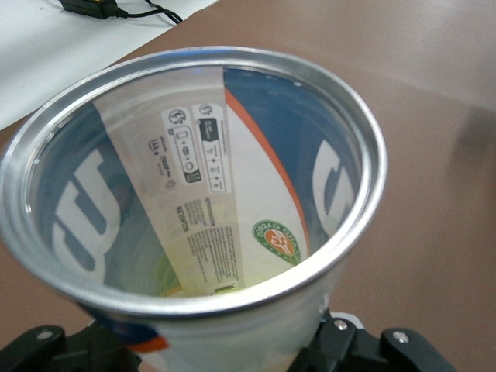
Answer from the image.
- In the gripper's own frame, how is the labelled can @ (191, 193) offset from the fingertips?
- 2.3 cm left; 5.9 cm up; 1.1 cm forward.
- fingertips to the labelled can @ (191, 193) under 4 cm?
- No.
